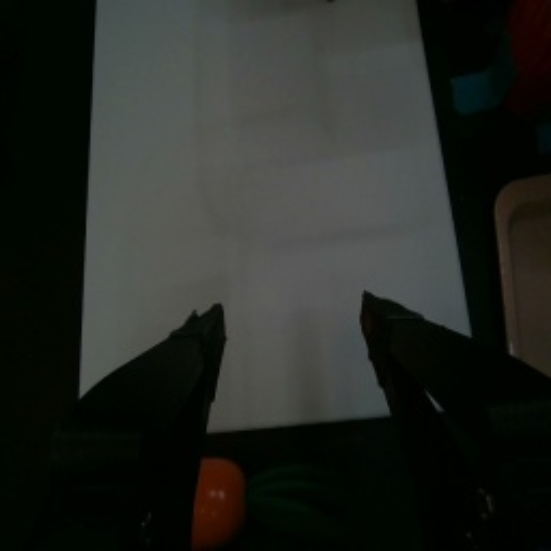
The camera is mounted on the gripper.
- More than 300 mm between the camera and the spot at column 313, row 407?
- no
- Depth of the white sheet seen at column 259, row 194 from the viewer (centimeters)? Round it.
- 24 cm
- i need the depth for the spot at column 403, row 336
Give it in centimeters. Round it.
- 11 cm
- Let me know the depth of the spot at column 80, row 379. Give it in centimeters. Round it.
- 24 cm
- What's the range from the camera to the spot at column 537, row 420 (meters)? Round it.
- 0.07 m
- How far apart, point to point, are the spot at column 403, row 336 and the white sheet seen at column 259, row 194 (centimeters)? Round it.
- 16 cm
